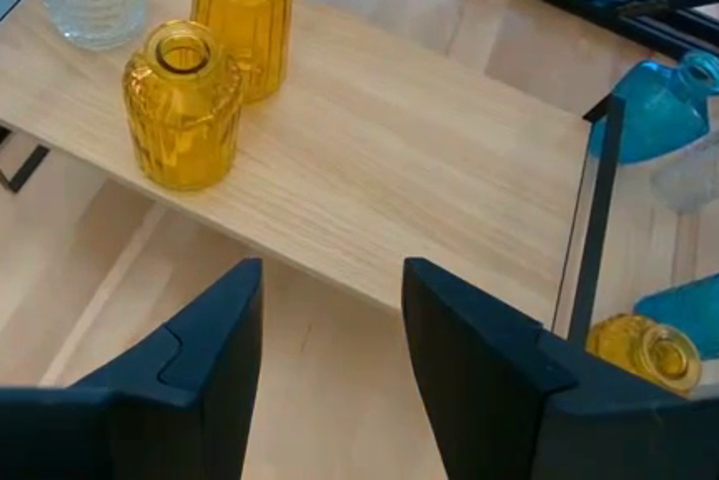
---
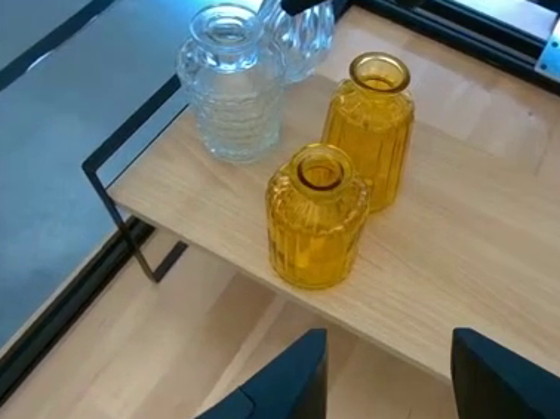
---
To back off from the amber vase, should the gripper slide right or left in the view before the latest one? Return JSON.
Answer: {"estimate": "right"}
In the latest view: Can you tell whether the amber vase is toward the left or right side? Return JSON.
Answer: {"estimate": "right"}
